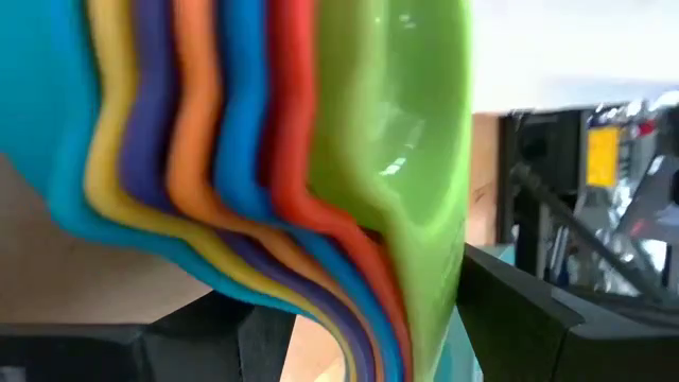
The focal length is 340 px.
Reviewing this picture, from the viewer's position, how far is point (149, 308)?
0.308 ft

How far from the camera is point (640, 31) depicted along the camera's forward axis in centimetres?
14.7

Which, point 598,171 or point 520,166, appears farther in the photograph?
point 598,171

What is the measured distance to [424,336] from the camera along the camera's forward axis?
3.05 inches

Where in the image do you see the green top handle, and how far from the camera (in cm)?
[440, 239], 7.4 cm

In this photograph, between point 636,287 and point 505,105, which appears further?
point 636,287

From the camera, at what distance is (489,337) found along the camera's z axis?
8.2 centimetres

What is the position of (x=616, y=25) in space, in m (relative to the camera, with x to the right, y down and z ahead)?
(0.120, -0.074, 0.149)

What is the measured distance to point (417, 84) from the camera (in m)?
0.068

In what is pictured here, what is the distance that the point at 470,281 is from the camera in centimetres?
9.0

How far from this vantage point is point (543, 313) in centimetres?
6.3

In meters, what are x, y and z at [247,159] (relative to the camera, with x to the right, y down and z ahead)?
(-0.014, -0.005, 0.050)

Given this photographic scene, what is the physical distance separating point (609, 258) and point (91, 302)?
673 millimetres

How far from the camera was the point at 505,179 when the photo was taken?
61.0 cm

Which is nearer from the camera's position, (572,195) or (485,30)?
(485,30)

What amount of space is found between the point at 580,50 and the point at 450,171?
0.143 meters

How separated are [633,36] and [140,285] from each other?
0.700 ft
